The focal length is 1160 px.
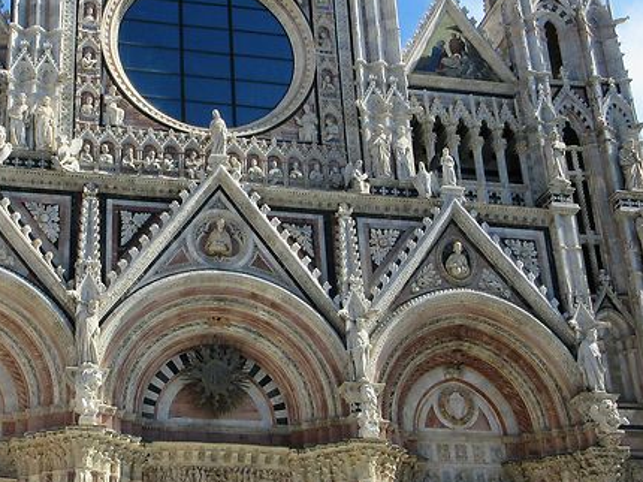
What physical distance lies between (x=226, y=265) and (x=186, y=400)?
2373 mm

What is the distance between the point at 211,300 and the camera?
19663mm

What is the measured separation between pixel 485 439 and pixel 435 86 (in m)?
7.11

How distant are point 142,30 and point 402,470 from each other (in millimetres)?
9767

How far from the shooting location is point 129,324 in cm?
1894

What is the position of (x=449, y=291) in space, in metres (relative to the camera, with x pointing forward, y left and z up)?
(20.76, -2.19, -0.87)

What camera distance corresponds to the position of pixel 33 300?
18.4 m

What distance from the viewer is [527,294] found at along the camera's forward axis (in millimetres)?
21181

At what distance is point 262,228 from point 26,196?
412 centimetres

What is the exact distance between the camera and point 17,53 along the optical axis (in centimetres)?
2058

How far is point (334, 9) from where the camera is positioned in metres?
23.8

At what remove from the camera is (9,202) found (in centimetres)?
1913

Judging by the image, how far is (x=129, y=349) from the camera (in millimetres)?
18956

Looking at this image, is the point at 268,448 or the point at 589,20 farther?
the point at 589,20

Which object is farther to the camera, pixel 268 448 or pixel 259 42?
pixel 259 42

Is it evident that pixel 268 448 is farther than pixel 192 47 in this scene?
No

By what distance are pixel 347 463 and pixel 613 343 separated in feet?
19.9

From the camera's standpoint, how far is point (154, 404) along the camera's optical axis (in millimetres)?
19169

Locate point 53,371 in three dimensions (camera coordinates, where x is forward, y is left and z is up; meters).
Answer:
(18.26, 4.29, -2.11)

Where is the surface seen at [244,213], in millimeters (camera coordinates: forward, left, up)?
(20223, 1345, 483)

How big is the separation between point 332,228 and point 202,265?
2.63 metres
